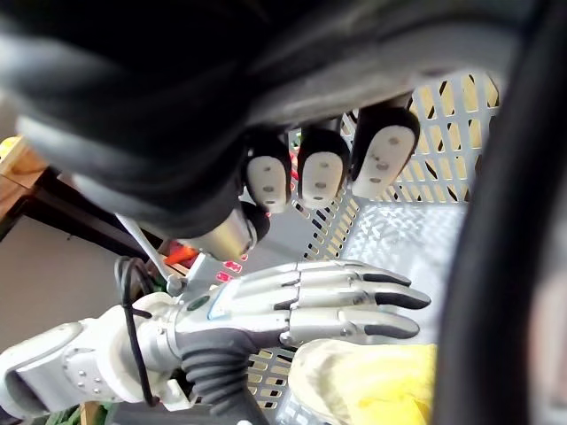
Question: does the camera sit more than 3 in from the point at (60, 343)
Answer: yep

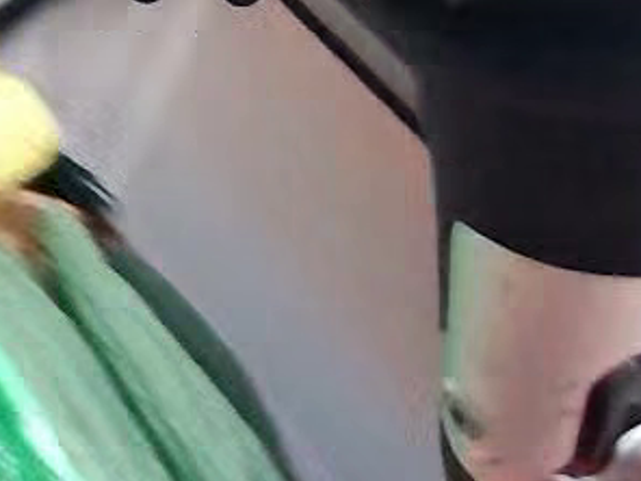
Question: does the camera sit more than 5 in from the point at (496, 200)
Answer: nope

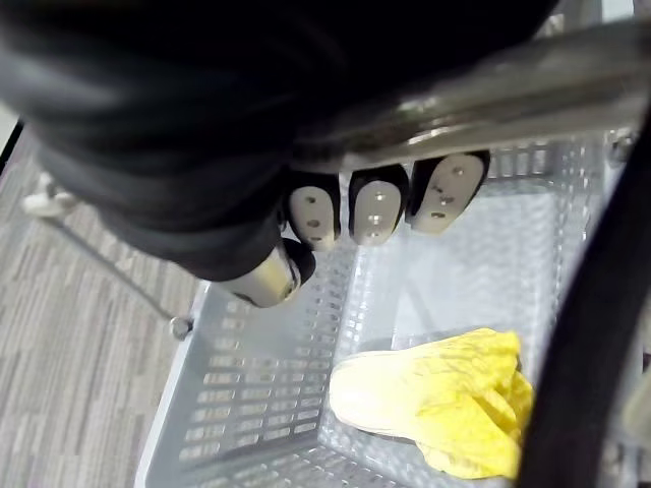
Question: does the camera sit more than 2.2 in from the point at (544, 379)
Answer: yep

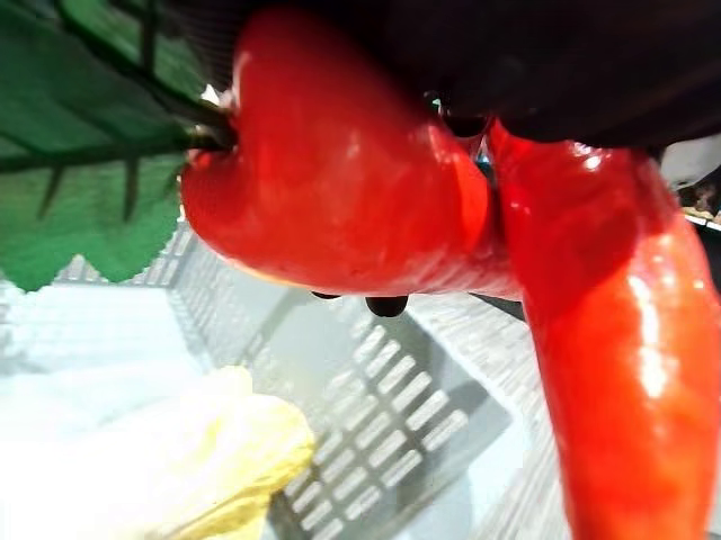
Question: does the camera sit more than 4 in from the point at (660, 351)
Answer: nope

